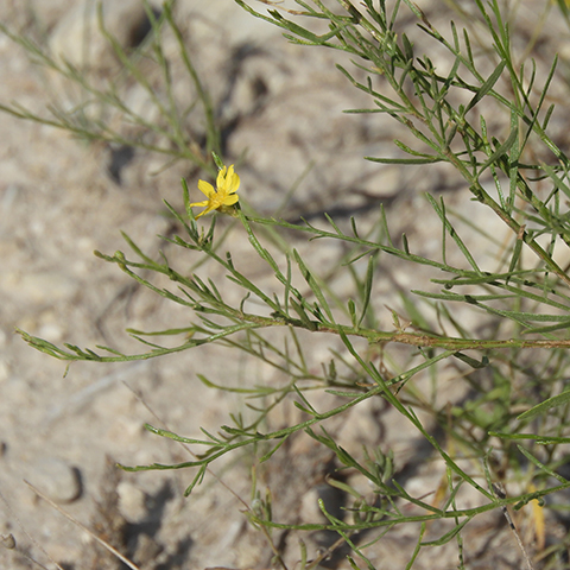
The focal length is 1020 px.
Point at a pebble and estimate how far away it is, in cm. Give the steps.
Position in the image: (56, 480)
Endpoints: (32, 467), (81, 493)
Span in the image = sqrt((81 - 32)^2 + (493 - 467)^2) = 55 px
Actual span: about 1.2 cm
Depth = focal length * actual span / span in the image = 1020 * 1.2 / 55 = 22.3 cm
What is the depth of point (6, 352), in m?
0.242
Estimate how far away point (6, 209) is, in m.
0.261
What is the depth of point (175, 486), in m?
0.225
